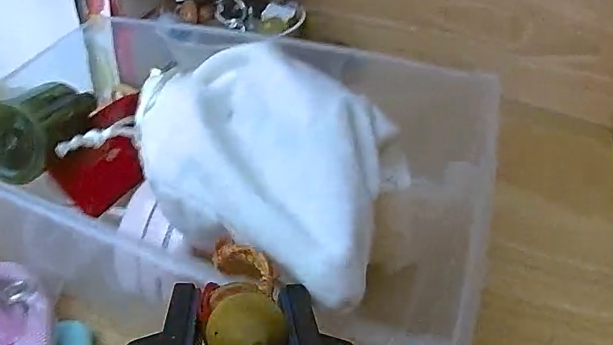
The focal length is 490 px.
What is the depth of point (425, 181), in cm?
26.7
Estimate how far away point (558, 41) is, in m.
0.288
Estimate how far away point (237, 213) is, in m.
0.144
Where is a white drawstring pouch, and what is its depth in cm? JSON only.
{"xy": [257, 150], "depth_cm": 15.2}
